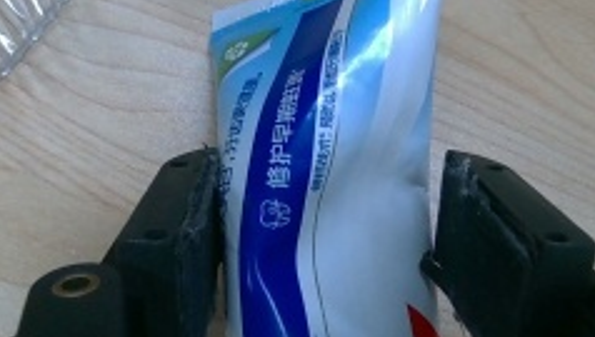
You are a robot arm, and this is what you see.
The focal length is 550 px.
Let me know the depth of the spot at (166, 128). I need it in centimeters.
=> 12.4 centimeters or so.
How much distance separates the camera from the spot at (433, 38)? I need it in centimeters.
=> That's 9.9 centimeters.
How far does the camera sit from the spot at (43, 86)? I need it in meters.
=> 0.121 meters or so.
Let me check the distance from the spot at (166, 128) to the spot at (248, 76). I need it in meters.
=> Close to 0.029 meters.
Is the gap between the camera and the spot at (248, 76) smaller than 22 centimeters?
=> Yes
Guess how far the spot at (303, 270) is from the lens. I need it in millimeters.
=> The camera is 88 millimeters from the spot at (303, 270).
